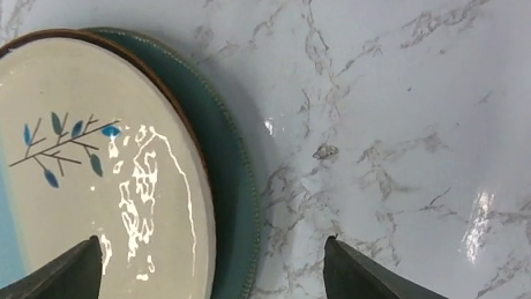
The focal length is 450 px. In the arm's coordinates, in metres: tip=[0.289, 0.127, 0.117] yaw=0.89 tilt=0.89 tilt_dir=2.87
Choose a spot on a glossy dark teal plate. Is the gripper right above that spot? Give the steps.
Glossy dark teal plate: pixel (237, 200)
Going straight down, the gripper lands at: (299, 213)
Gap right in the image ≈ -0.027 m
Gap up in the image ≈ 0.008 m
Image right, in the arm's axes = (cos(yaw), sin(yaw)) = (cos(0.89), sin(0.89)) = (0.629, 0.777)
Image up, in the arm's axes = (-sin(yaw), cos(yaw)) = (-0.777, 0.629)
Move = gap right × image right + gap up × image up = -0.027 × (0.629, 0.777) + 0.008 × (-0.777, 0.629) = (-0.023, -0.016) m
Target = tip + move = (0.289, 0.127) + (-0.023, -0.016) = (0.266, 0.111) m
Length of the move = √((-0.023)² + (-0.016)²) = 0.028 m
Lined up (within 0.02 m)? 0.028 ≥ 0.02, so no
